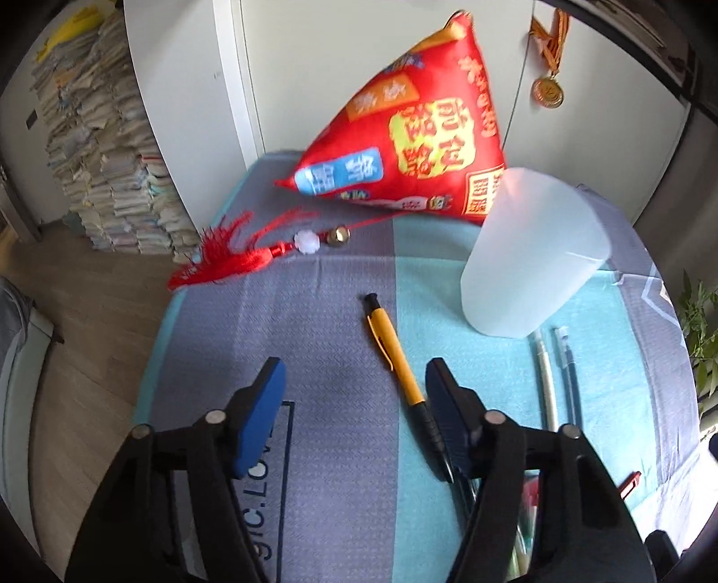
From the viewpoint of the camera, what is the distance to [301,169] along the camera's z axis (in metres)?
0.164

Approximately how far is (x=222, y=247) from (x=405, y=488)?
22.7 centimetres

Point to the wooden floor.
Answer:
(85, 314)

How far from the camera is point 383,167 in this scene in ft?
0.555

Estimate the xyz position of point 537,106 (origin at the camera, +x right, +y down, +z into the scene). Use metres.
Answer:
(0.349, -0.369, 0.364)

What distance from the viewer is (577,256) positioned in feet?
0.317

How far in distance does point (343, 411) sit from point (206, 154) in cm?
59.4

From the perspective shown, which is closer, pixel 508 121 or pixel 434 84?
pixel 434 84

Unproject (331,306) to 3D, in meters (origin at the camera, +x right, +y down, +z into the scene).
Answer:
(-0.020, 0.009, 0.190)

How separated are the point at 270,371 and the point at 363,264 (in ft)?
0.413

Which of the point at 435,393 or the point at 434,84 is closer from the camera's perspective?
the point at 435,393

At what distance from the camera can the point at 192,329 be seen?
0.175 metres

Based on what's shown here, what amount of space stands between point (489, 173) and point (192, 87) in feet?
1.777

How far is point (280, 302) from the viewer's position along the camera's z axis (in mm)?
191

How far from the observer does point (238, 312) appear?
185mm

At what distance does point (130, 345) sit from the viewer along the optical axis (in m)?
0.706

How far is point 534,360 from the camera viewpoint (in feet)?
0.544

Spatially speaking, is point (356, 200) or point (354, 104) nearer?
point (354, 104)
